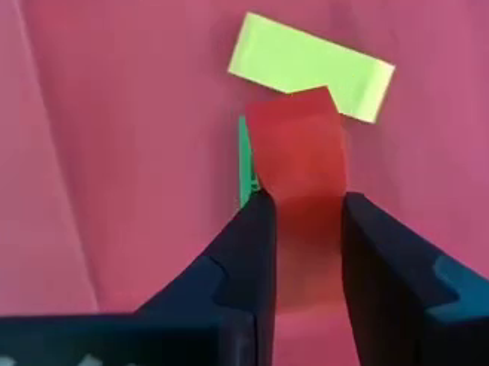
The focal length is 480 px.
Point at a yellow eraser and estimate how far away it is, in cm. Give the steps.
Position in the image: (284, 58)
Edges: (236, 41), (383, 94)
Size in the image = sqrt((383 - 236)^2 + (94 - 41)^2) = 156 px
True size ≈ 4.8 cm
Distance from the camera = focal length * true size / size in the image = 480 * 4.8 / 156 = 14.8 cm
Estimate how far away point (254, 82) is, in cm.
15.6
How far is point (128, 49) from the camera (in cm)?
16.2
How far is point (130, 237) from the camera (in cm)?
17.0
